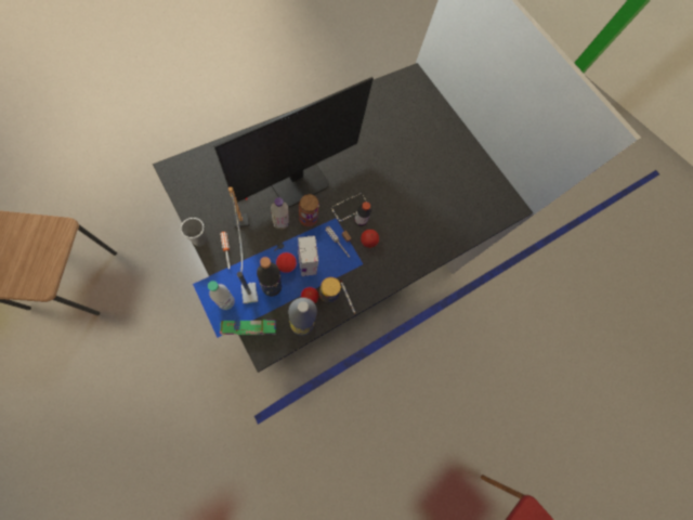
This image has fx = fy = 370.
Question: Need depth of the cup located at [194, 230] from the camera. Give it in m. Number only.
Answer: 1.40

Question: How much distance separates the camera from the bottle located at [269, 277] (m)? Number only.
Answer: 1.19

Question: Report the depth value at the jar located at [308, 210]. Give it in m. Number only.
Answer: 1.36

